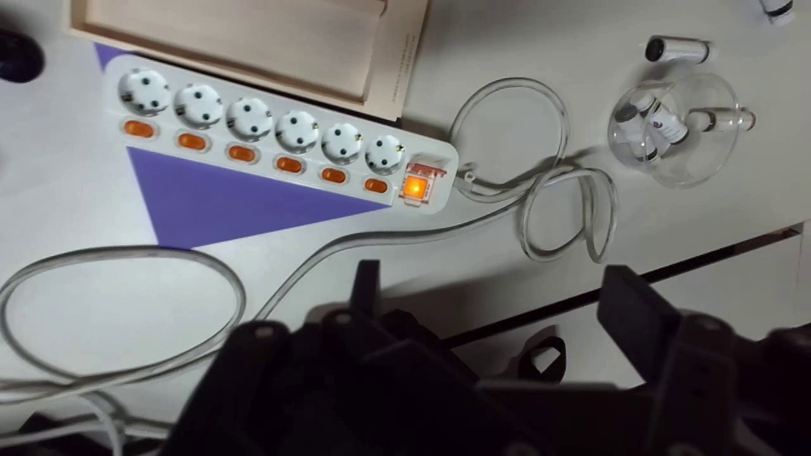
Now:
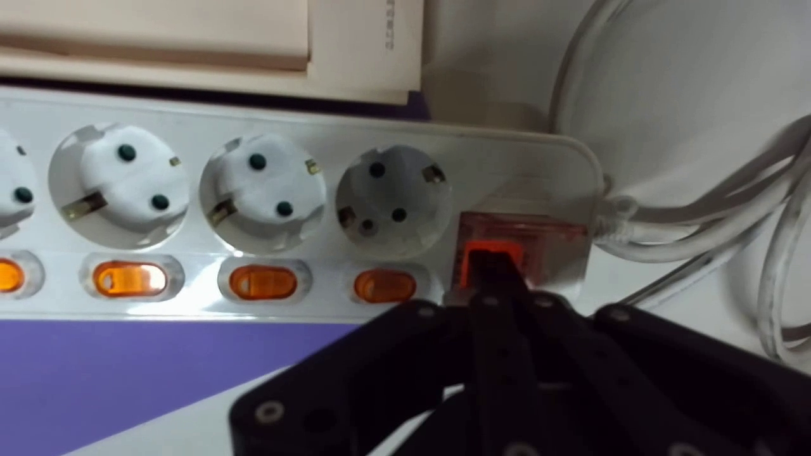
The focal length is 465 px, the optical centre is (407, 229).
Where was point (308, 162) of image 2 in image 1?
[356, 135]
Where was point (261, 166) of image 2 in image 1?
[338, 134]
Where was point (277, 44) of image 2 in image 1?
[350, 90]
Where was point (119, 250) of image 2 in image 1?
[289, 153]
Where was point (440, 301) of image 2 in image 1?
[394, 196]
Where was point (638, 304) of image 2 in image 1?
[475, 222]
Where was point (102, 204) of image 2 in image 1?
[280, 137]
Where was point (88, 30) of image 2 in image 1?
[284, 73]
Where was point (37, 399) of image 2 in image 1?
[219, 215]
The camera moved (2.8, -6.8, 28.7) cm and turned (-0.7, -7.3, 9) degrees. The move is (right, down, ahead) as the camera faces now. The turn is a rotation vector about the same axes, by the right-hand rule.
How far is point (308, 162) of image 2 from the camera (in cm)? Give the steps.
In image 1: (356, 135)
Lens distortion: small
With the camera's turn undone = (356, 135) rotated by (0.7, 7.3, -9) degrees = (401, 134)
Parallax in x = 401 - 308 = 93 px
Pixels from centre = 401 - 407 = -6 px
Depth = (focal length * move right - pixels from centre * move ahead) / parallax = (465 * 2.8 - (-6) * 28.7) / 93 = (1302 - (-172.2)) / 93 = 1474.2 / 93 = 15.9 cm
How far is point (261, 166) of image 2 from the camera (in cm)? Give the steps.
In image 1: (338, 134)
Lens distortion: small
With the camera's turn undone = (338, 134) rotated by (0.7, 7.3, -9) degrees = (383, 137)
Parallax in x = 383 - 261 = 122 px
Pixels from centre = 383 - 407 = -24 px
Depth = (focal length * move right - pixels from centre * move ahead) / parallax = (465 * 2.8 - (-24) * 28.7) / 122 = (1302 - (-688.8)) / 122 = 1990.8 / 122 = 16.3 cm
